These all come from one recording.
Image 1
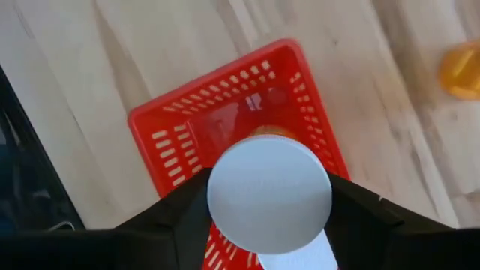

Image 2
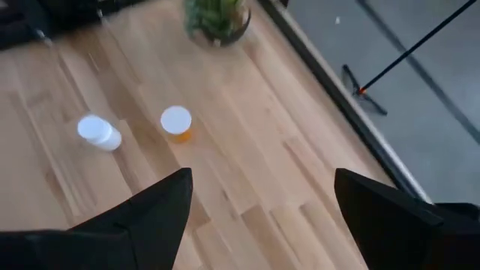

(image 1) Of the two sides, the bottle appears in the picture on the right.
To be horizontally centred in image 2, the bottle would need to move right.
